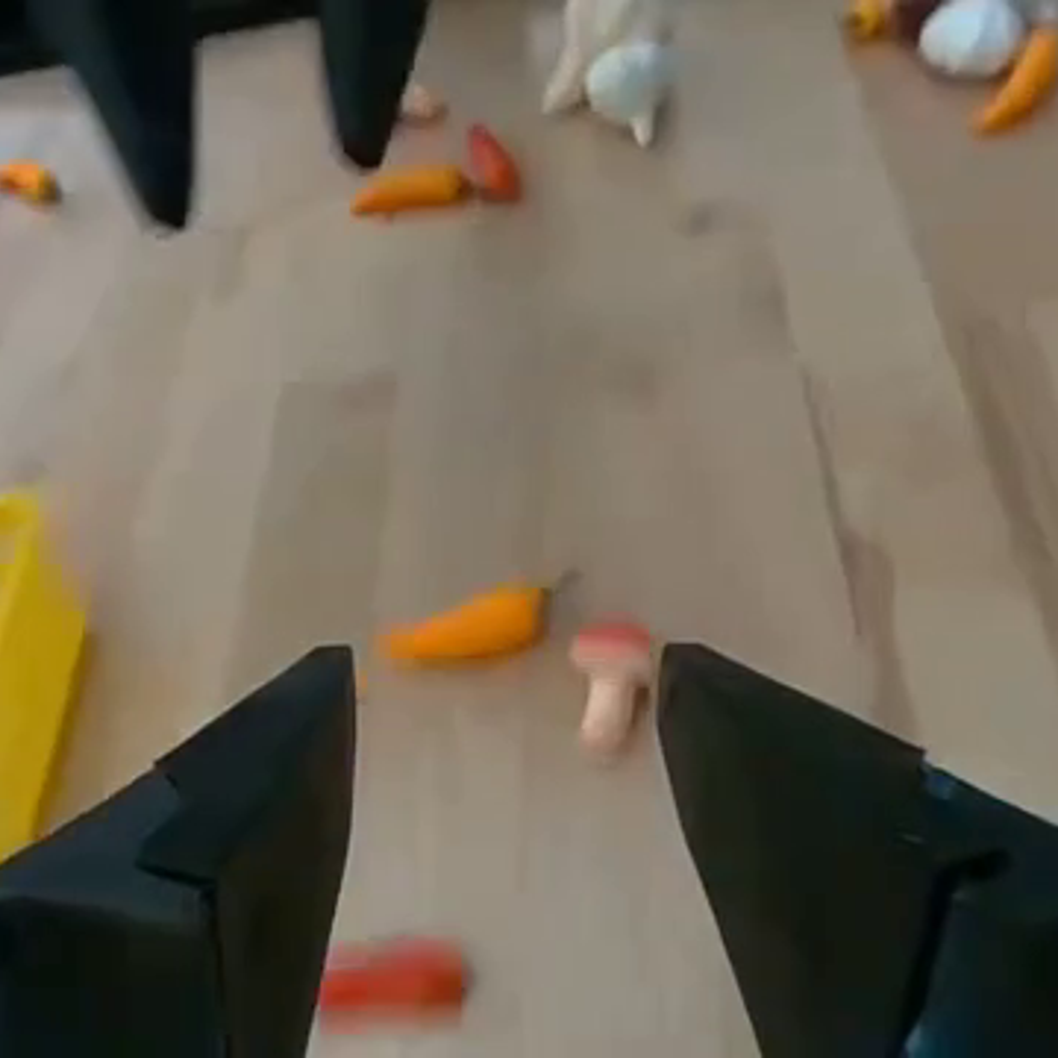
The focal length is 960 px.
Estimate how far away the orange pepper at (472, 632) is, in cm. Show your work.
Actual span ~ 5.0 cm
Edge pixels: (396, 663), (550, 602)
Apparent span = sqrt((550 - 396)**2 + (663 - 602)**2) = 166 px
Distance = focal length * actual span / apparent span = 960 * 5.0 / 166 = 28.9 cm
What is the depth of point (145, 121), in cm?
19.4
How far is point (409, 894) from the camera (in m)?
0.251
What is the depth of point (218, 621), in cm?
31.4
